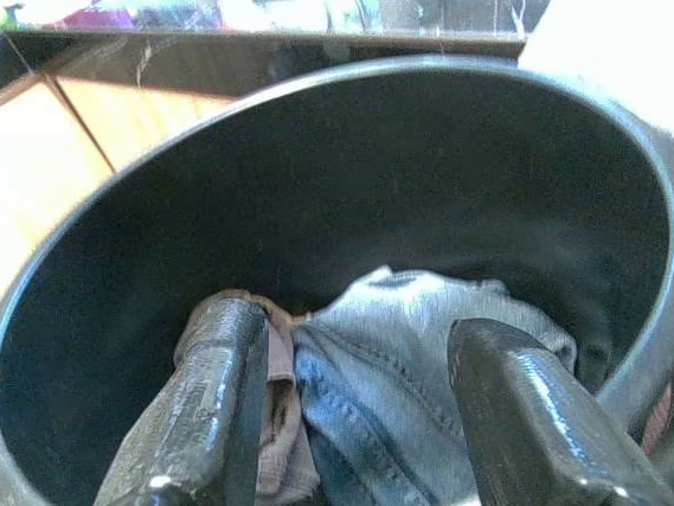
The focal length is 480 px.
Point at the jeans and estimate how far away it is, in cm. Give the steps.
Position in the image: (379, 408)
Edge pixels: (323, 487), (487, 281)
Size in pixels = √((487 − 323)² + (487 − 281)²) = 263 px
Physical size ≈ 18.3 cm
Distance from the camera = focal length × physical size / size in pixels = 480 × 18.3 / 263 = 33.4 cm
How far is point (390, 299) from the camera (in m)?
0.369
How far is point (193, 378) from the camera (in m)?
0.068
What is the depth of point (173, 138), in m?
0.342
